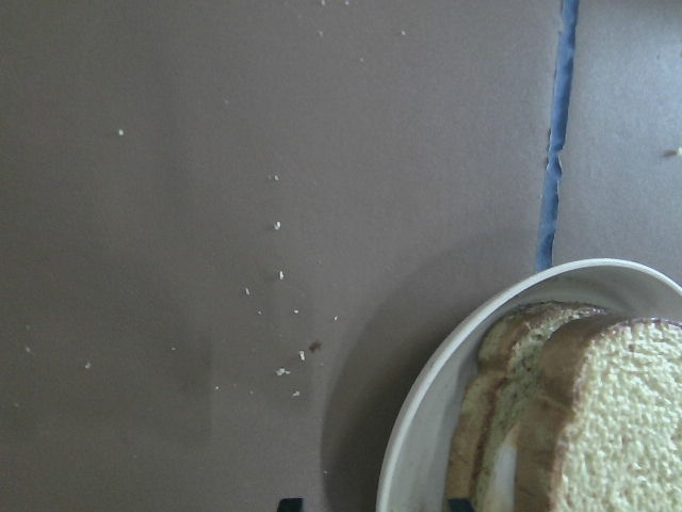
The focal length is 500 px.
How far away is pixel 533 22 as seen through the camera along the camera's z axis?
0.180 meters

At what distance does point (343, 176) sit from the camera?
162mm

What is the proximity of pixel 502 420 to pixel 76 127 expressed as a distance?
5.81 inches

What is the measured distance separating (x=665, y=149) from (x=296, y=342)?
0.573 ft

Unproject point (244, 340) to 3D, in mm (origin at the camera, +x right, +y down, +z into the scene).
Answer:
(-31, 26, 157)

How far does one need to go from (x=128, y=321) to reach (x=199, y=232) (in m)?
0.033

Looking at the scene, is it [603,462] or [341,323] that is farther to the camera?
[341,323]

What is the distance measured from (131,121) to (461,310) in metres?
0.126

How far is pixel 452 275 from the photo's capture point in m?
0.180

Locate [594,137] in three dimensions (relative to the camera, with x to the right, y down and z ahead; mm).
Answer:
(99, -48, 195)

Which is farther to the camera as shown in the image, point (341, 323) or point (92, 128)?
point (341, 323)

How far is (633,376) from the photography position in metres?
0.141

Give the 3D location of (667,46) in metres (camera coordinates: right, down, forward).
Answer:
(0.134, -0.087, 0.202)

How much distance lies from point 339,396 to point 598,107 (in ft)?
0.489

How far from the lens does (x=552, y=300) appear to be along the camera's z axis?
0.555 feet

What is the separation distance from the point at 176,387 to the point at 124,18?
10.7cm

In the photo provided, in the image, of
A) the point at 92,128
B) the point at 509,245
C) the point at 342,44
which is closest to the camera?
the point at 92,128

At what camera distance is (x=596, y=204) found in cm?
19.9

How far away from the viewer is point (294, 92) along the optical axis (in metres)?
0.154

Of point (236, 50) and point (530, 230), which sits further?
point (530, 230)

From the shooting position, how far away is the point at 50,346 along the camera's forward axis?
0.456ft

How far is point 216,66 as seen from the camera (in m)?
0.145

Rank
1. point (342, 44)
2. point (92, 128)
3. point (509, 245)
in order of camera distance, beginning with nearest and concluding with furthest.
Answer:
point (92, 128)
point (342, 44)
point (509, 245)
